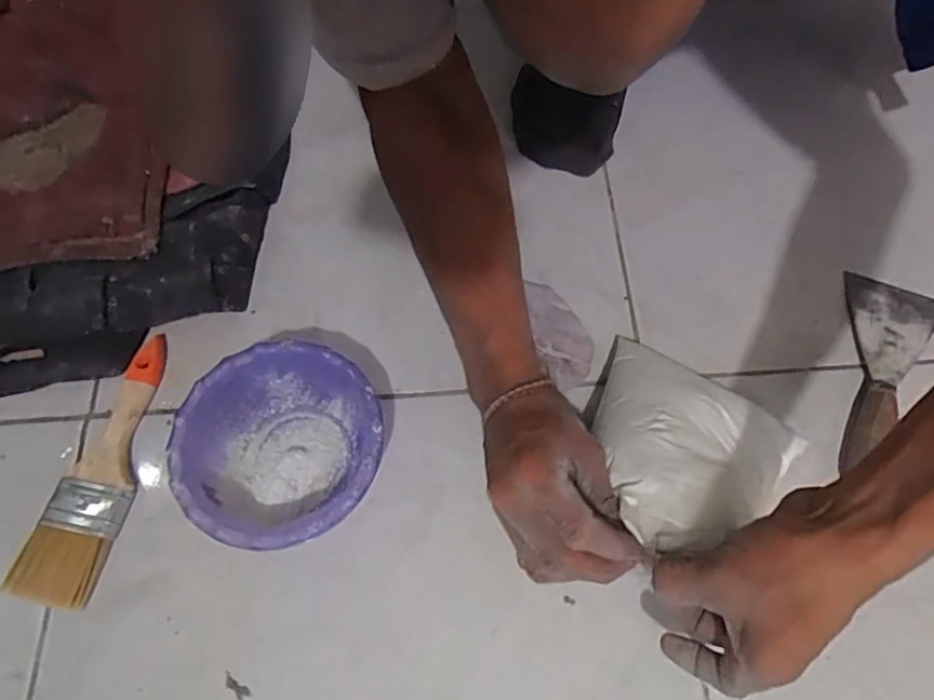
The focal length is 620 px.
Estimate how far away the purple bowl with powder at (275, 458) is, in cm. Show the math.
Edges: (165, 449), (385, 447)
Actual size ≈ 14.3 cm
Apparent size = sqrt((385 - 165)^2 + (449 - 447)^2) = 220 px
Depth = focal length * actual size / apparent size = 620 * 14.3 / 220 = 40.3 cm
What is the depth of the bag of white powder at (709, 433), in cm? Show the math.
Edges: (593, 416), (772, 509)
Actual size ≈ 12.3 cm
Apparent size = sqrt((772 - 593)^2 + (509 - 416)^2) = 202 px
Depth = focal length * actual size / apparent size = 620 * 12.3 / 202 = 37.8 cm
